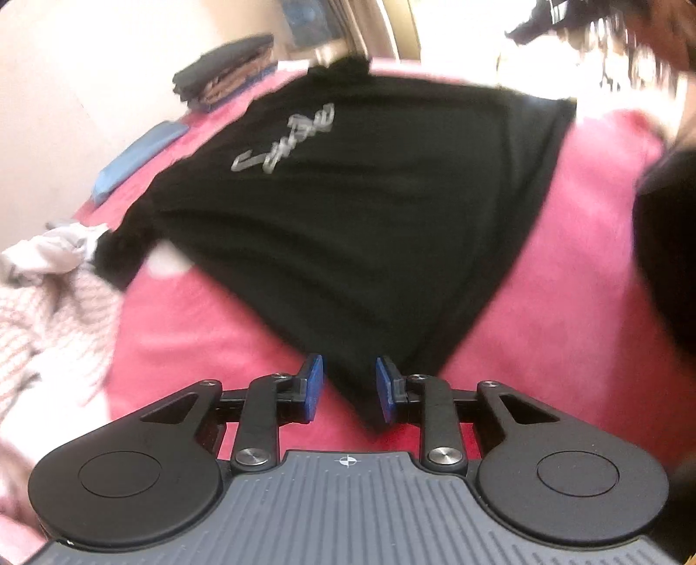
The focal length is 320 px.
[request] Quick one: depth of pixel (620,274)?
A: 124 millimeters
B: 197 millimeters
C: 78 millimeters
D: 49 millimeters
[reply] B
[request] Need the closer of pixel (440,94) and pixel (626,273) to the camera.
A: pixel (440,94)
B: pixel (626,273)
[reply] B
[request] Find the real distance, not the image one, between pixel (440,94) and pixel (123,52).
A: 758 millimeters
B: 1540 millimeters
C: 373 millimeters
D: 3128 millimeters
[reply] B
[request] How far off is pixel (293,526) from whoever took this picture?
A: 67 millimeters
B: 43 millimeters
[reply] B
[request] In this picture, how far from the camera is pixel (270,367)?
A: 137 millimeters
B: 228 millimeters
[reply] B
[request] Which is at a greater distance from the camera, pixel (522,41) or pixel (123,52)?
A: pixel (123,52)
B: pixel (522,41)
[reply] A
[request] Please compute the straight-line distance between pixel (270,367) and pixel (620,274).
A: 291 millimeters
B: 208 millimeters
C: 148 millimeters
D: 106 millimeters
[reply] A
